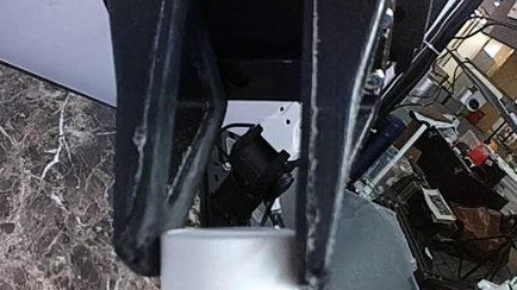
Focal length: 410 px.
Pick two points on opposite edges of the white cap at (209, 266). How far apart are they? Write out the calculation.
Actual size ≈ 2.4 cm
Opposite edges: (161, 266), (292, 266)
Size in pixels = 292 − 161 = 131 px
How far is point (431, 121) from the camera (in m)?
3.650
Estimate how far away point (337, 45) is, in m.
0.073
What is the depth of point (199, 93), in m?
0.121
